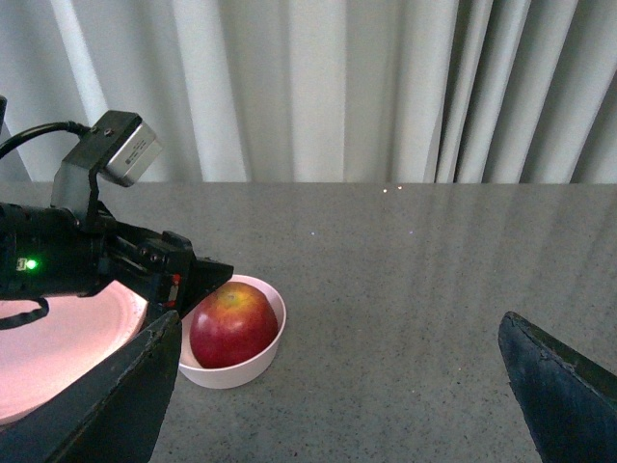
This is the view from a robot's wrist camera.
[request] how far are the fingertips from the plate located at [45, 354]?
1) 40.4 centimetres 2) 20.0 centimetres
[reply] 1
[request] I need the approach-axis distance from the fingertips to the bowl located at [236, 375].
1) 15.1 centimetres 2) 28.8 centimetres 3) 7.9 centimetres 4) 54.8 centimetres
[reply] 1
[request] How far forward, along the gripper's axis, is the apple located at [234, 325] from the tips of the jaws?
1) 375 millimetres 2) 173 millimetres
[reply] 2
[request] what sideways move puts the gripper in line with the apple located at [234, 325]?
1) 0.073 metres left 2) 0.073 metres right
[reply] 1
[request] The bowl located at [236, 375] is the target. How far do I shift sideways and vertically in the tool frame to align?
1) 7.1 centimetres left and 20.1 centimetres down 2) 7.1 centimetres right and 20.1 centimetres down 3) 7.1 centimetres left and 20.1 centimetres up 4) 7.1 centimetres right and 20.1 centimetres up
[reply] 1
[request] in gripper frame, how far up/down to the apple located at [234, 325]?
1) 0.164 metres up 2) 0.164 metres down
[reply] 2
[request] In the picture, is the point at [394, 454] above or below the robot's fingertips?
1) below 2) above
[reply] 1
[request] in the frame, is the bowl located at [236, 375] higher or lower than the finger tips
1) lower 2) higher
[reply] 1
